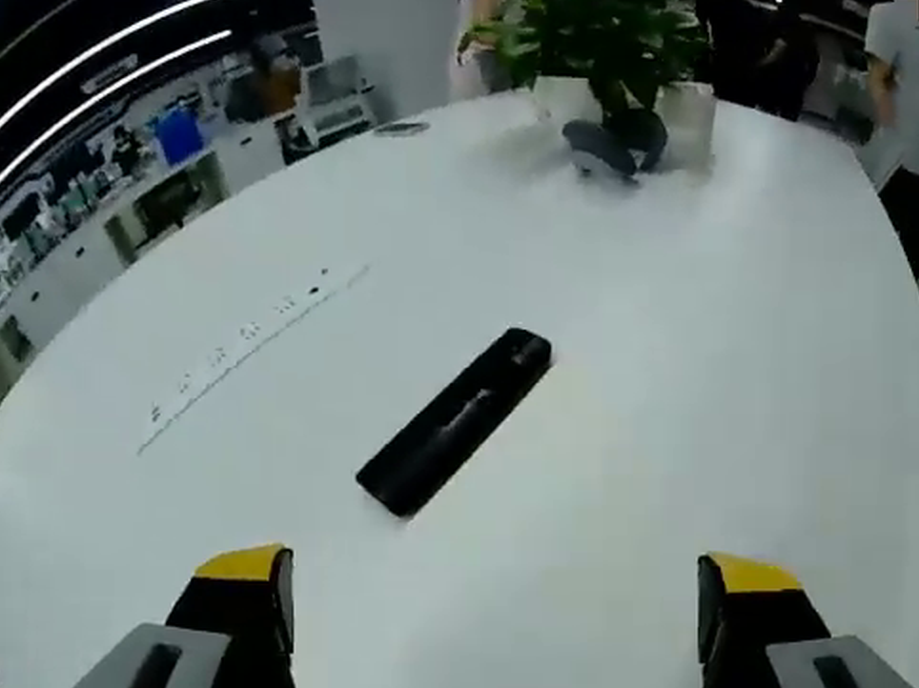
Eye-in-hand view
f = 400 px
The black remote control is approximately 4.1 centimeters in width.
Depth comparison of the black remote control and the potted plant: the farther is the potted plant.
